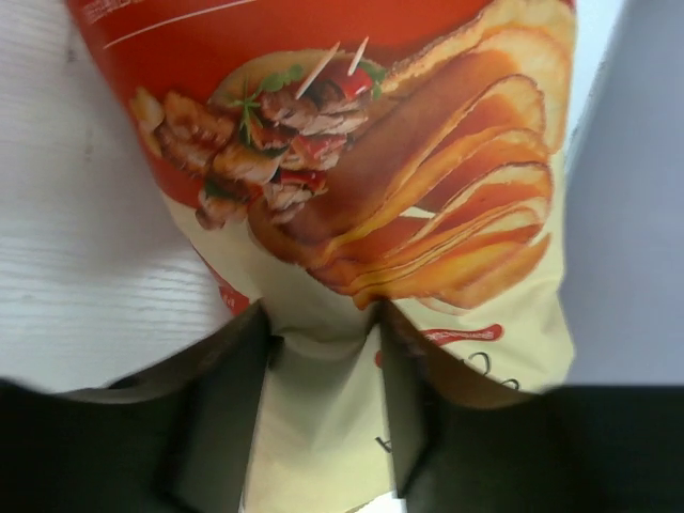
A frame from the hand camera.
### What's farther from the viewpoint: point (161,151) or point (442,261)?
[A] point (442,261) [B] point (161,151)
A

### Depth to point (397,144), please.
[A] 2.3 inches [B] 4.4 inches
B

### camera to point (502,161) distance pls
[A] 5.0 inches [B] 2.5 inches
A

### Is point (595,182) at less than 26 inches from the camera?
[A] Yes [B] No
A

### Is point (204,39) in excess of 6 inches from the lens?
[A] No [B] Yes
A

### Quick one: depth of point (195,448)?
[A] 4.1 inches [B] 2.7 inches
B

